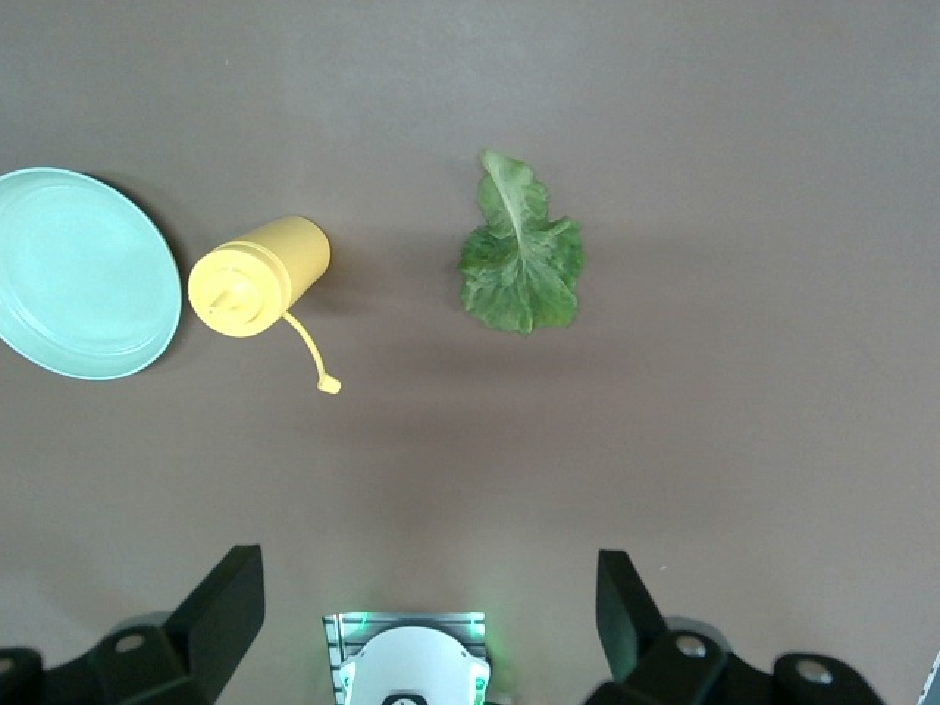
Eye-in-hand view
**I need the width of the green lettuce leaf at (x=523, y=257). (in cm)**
Approximately 10.6 cm.

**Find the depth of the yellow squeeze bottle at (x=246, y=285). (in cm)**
Approximately 37.1 cm.

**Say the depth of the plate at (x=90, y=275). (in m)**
Approximately 0.538 m.

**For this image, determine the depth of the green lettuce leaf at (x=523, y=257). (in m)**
Approximately 0.517 m.

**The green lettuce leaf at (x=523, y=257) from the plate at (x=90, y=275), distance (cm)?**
Approximately 41.2 cm.

